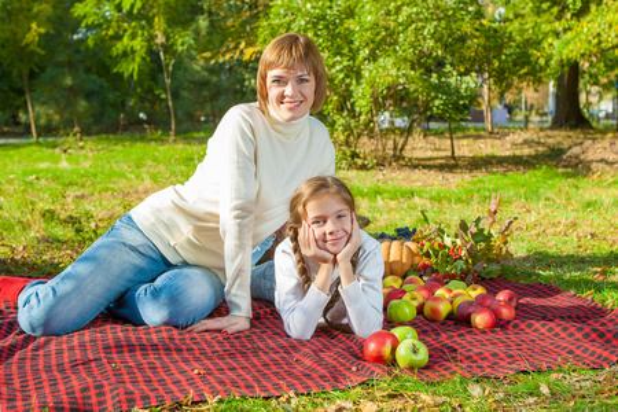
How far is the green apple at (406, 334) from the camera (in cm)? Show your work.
Edge pixels: (390, 330), (418, 339)
Real size ~ 16.1 cm
Size in the image = sqrt((418 - 390)**2 + (339 - 330)**2) = 29 px
Focal length ~ 610 px
Distance = focal length * real size / size in the image = 610 * 16.1 / 29 = 338.7 cm
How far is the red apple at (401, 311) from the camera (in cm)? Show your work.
Edge pixels: (386, 311), (416, 311)
Real size ~ 19.0 cm
Size in the image = 416 - 386 = 30 px
Distance = focal length * real size / size in the image = 610 * 19.0 / 30 = 386.3 cm
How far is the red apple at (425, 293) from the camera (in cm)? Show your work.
Edge pixels: (418, 286), (430, 297)
Real size ~ 11.2 cm
Size in the image = sqrt((430 - 418)**2 + (297 - 286)**2) = 16 px
Distance = focal length * real size / size in the image = 610 * 11.2 / 16 = 427.0 cm
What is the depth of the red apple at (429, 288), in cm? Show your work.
Edge pixels: (416, 288), (441, 285)
Real size ~ 17.8 cm
Size in the image = sqrt((441 - 416)**2 + (288 - 285)**2) = 25 px
Distance = focal length * real size / size in the image = 610 * 17.8 / 25 = 434.3 cm
